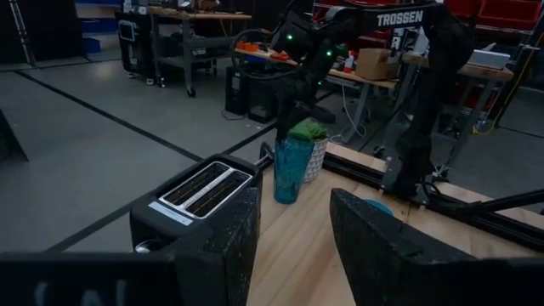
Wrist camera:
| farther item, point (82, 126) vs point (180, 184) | Point (82, 126) |
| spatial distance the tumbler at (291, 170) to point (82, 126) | 2.75 meters |
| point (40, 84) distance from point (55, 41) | 1.30 meters |
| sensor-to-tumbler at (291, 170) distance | 0.65 meters |
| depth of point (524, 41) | 3.45 meters |
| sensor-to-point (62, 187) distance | 1.85 meters |
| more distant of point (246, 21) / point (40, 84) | Point (246, 21) |
